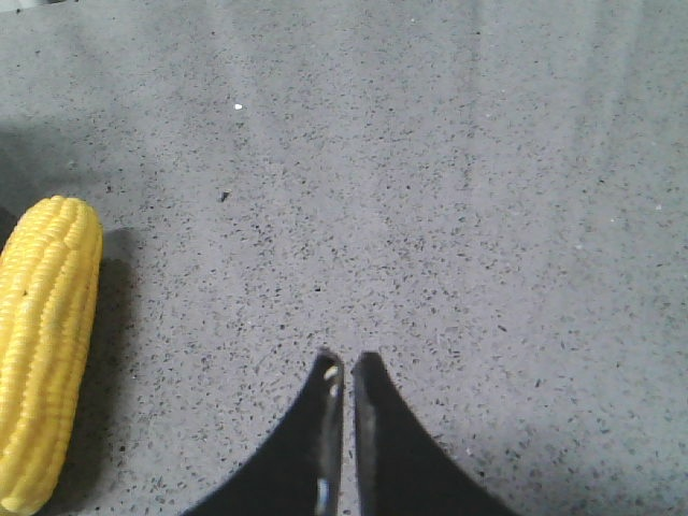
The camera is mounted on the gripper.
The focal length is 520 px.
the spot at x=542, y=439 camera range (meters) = 0.211
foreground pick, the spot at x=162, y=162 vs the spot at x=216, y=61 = spot at x=162, y=162
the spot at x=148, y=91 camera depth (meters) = 0.432
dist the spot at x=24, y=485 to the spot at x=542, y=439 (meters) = 0.195
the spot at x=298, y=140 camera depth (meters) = 0.365
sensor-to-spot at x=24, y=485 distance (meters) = 0.191
